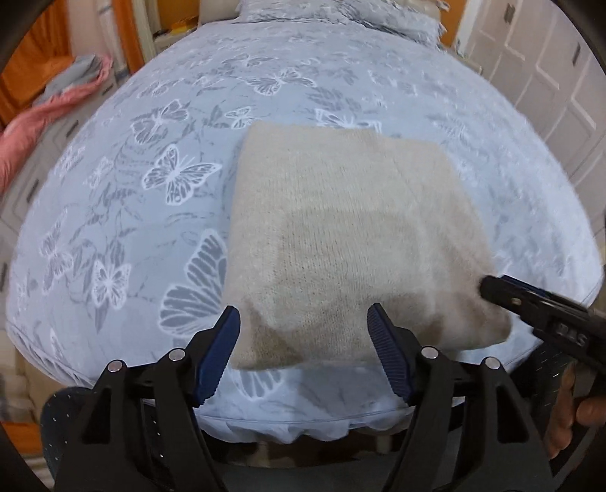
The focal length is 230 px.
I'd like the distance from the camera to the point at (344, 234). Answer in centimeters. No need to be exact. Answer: Around 16 cm.
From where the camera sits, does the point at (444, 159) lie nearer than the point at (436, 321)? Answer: nope
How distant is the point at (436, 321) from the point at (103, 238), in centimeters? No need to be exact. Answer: It's about 36 cm.
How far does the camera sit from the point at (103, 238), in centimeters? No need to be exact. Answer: It's roughly 21 cm from the lens.
